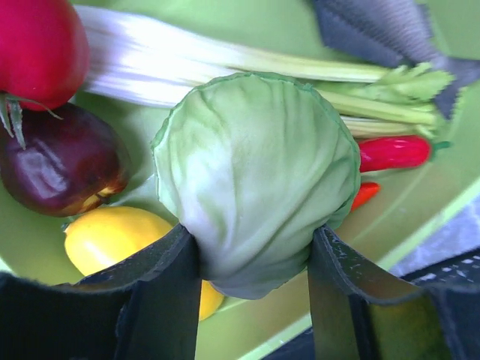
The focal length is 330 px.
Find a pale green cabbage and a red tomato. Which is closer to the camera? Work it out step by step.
Pale green cabbage: at (256, 173), depth ≈ 11.1 cm
Red tomato: at (16, 45), depth ≈ 14.3 cm
Compare the depths: 11.1 < 14.3
Closer: pale green cabbage
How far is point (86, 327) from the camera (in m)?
0.05
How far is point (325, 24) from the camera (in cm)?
23.5
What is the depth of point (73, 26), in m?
0.17
